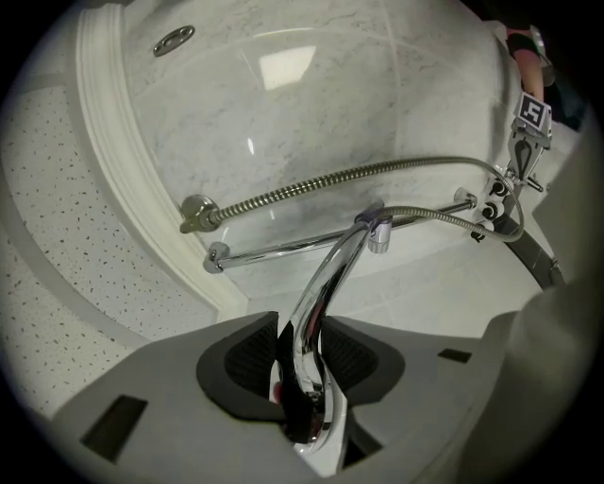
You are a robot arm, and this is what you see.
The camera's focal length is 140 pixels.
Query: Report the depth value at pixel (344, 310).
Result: Approximately 35.3 cm.
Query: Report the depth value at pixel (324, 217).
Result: Approximately 26.9 cm.
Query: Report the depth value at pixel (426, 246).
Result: Approximately 38.2 cm.
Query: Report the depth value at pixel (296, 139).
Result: Approximately 17.9 cm.
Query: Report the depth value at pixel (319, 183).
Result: Approximately 18.3 cm.
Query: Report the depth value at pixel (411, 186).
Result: Approximately 24.2 cm.
